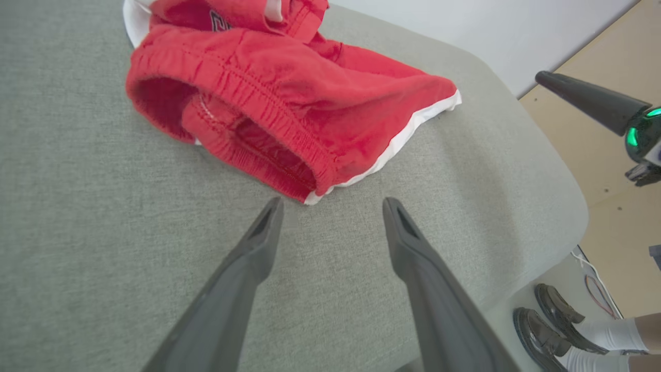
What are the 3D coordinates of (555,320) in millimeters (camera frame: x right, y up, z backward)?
(615, -385, -658)

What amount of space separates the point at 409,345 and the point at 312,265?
0.093 metres

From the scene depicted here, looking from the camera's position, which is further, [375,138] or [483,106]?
[483,106]

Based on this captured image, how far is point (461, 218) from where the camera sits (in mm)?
253

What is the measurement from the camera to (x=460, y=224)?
0.249 meters

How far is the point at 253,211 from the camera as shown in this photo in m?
0.159

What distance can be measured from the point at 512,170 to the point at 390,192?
24.1 cm

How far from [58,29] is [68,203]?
13.1 centimetres

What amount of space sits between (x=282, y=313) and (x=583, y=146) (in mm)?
1240

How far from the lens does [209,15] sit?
13.4cm

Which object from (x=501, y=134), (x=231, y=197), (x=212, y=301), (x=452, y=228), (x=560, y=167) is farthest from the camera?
(x=560, y=167)

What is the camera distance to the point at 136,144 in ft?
0.473

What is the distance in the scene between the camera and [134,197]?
0.133 m

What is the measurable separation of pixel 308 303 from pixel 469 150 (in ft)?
0.877

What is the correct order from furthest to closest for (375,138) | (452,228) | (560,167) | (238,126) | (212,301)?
(560,167) → (452,228) → (375,138) → (238,126) → (212,301)

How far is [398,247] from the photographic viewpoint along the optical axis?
79mm

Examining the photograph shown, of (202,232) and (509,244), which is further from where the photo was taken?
(509,244)

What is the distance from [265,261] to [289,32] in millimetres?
147

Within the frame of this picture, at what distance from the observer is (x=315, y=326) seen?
5.97 inches

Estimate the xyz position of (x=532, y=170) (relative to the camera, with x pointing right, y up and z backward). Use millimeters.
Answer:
(312, 14, -382)

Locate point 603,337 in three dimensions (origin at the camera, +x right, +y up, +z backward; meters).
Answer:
(0.660, -0.382, -0.563)

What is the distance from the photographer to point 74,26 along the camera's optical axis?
16.3cm

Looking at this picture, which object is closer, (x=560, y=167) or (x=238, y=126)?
(x=238, y=126)
